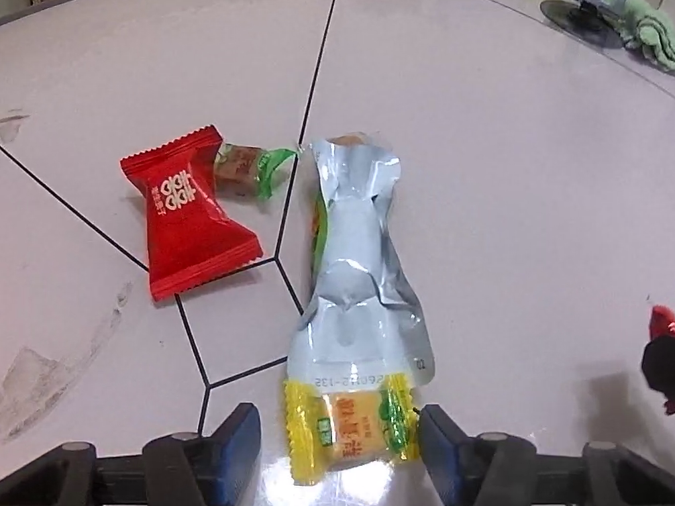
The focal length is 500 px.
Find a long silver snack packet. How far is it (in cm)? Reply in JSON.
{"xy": [360, 271], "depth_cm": 18.7}
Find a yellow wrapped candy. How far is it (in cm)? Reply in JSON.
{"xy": [347, 439], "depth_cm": 16.2}
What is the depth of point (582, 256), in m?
0.232
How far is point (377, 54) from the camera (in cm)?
31.0
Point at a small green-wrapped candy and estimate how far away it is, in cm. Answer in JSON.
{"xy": [249, 170], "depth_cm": 21.8}
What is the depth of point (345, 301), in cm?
18.5
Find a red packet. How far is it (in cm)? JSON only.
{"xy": [189, 224], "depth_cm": 19.0}
